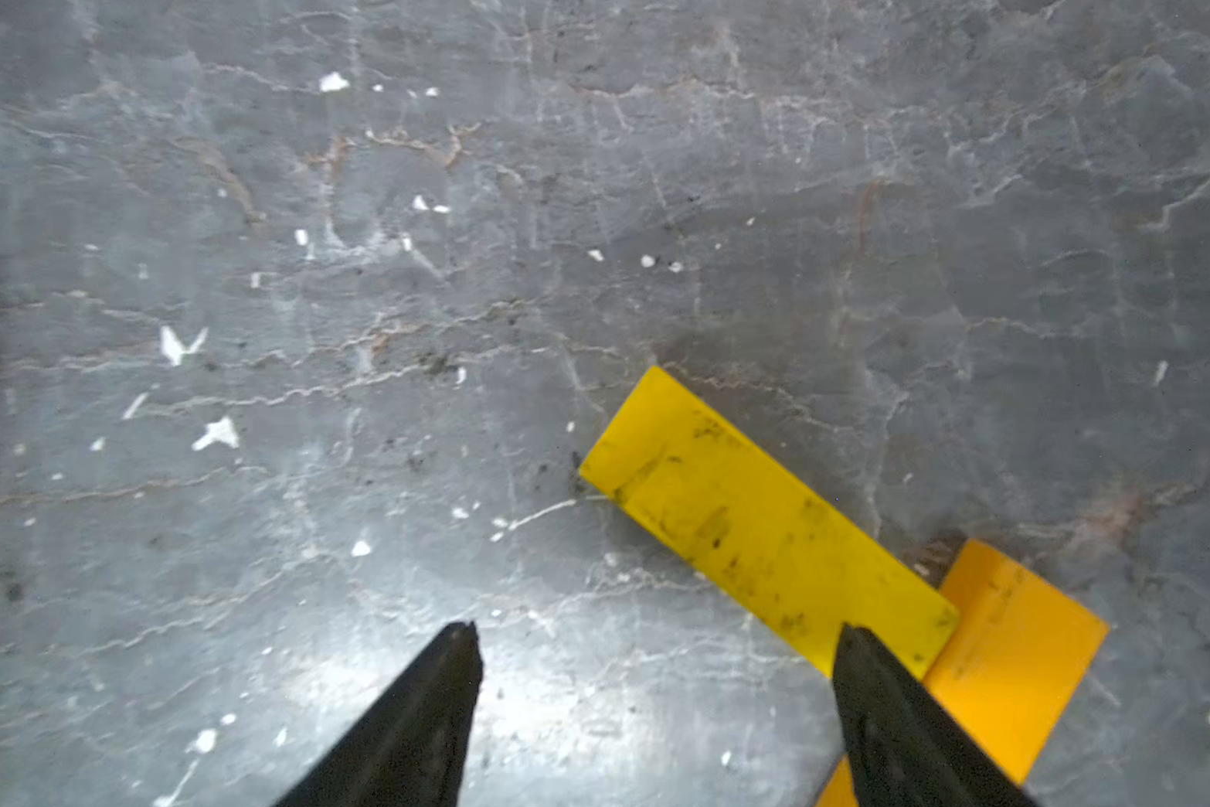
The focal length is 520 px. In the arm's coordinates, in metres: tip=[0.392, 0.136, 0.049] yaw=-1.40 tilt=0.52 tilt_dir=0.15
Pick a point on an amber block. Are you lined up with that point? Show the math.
Amber block: pixel (1008, 653)
Spot straight below the gripper: (666, 571)
Offset right in the image ≈ 0.079 m
Offset up in the image ≈ -0.012 m
Image right, in the arm's axes = (cos(yaw), sin(yaw)) = (cos(-1.40), sin(-1.40)) = (0.170, -0.985)
Image up, in the arm's axes = (-sin(yaw), cos(yaw)) = (0.985, 0.170)
Move = offset right × image right + offset up × image up = 0.079 × (0.170, -0.985) + (-0.012) × (0.985, 0.170) = (0.002, -0.080) m
Goal = tip + move = (0.392, 0.136) + (0.002, -0.080) = (0.394, 0.056) m
Length of the move = √(0.002² + (-0.080)²) = 0.080 m
Lined up (within 0.02 m)? 0.080 ≥ 0.02, so no
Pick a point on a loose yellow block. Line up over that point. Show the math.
Loose yellow block: pixel (761, 530)
Spot straight below the gripper: (666, 571)
Offset right in the image ≈ 0.022 m
Offset up in the image ≈ 0.014 m
Image right, in the arm's axes = (cos(yaw), sin(yaw)) = (cos(-1.40), sin(-1.40)) = (0.170, -0.985)
Image up, in the arm's axes = (-sin(yaw), cos(yaw)) = (0.985, 0.170)
Move = offset right × image right + offset up × image up = 0.022 × (0.170, -0.985) + 0.014 × (0.985, 0.170) = (0.018, -0.019) m
Goal = tip + move = (0.392, 0.136) + (0.018, -0.019) = (0.410, 0.117) m
Length of the move = √(0.018² + (-0.019)²) = 0.026 m
Lined up before the move (within 0.02 m)? 0.026 ≥ 0.02, so no
